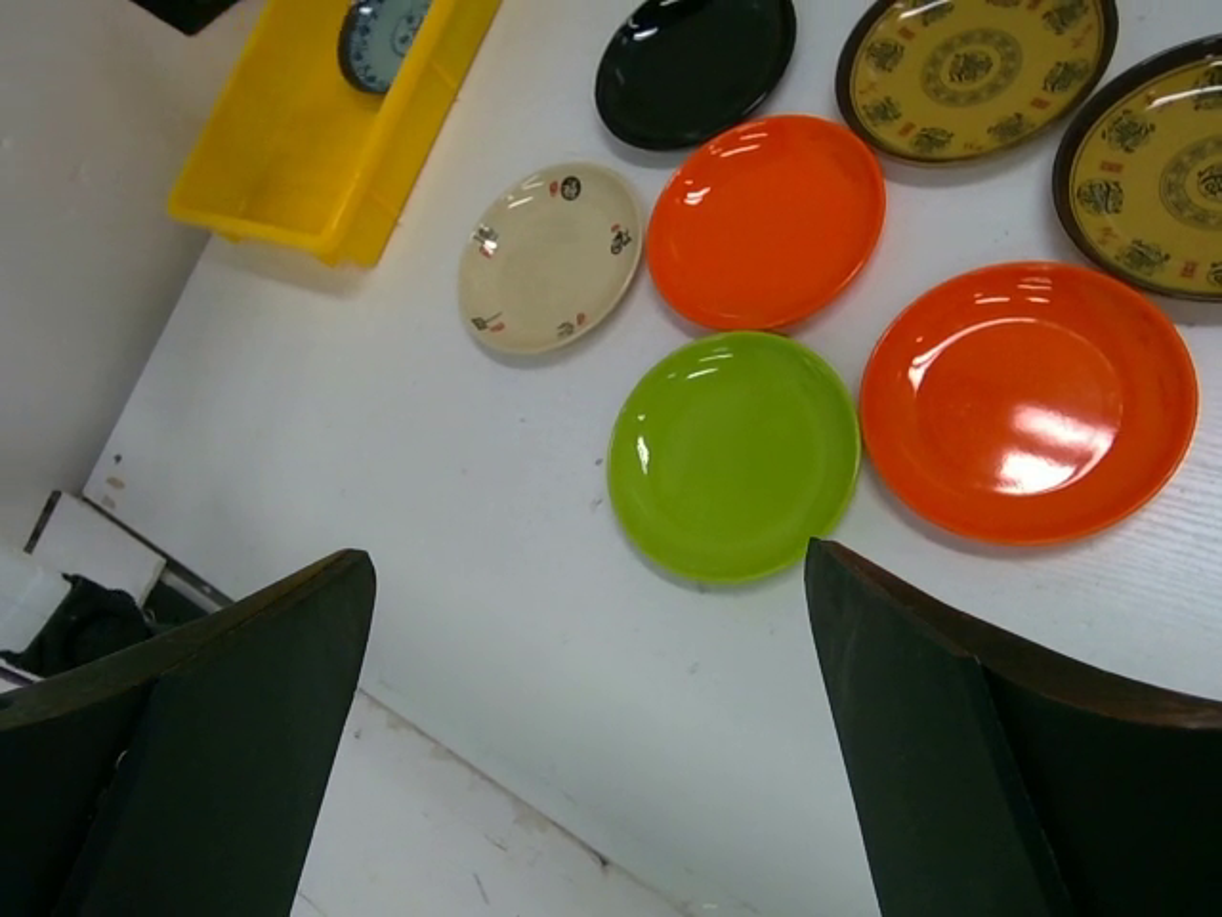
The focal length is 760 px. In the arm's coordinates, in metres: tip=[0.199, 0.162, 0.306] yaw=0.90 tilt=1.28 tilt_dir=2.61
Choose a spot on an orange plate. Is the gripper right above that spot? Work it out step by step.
Orange plate: at (1028, 392)
Where the gripper would land: (840, 680)
Offset right in the image ≈ 0.112 m
Offset up in the image ≈ 0.136 m
Image right, in the arm's axes = (cos(yaw), sin(yaw)) = (cos(0.90), sin(0.90)) = (0.622, 0.783)
Image up, in the arm's axes = (-sin(yaw), cos(yaw)) = (-0.783, 0.622)
Move = offset right * image right + offset up * image up = 0.112 * (0.622, 0.783) + 0.136 * (-0.783, 0.622) = (-0.037, 0.172) m
Target = tip + move = (0.199, 0.162) + (-0.037, 0.172) = (0.162, 0.334) m
Length of the move = sqrt((-0.037)^2 + 0.172^2) = 0.176 m
Lined up (within 0.02 m)? 0.176 >= 0.02, so no
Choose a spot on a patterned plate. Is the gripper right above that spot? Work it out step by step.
Patterned plate: at (1138, 161)
Where the gripper would land: (840, 680)
Offset right in the image ≈ 0.186 m
Offset up in the image ≈ 0.253 m
Image right, in the arm's axes = (cos(yaw), sin(yaw)) = (cos(0.90), sin(0.90)) = (0.622, 0.783)
Image up, in the arm's axes = (-sin(yaw), cos(yaw)) = (-0.783, 0.622)
Move = offset right * image right + offset up * image up = 0.186 * (0.622, 0.783) + 0.253 * (-0.783, 0.622) = (-0.082, 0.303) m
Target = tip + move = (0.199, 0.162) + (-0.082, 0.303) = (0.117, 0.465) m
Length of the move = sqrt((-0.082)^2 + 0.303^2) = 0.314 m
Lined up (within 0.02 m)? 0.314 >= 0.02, so no
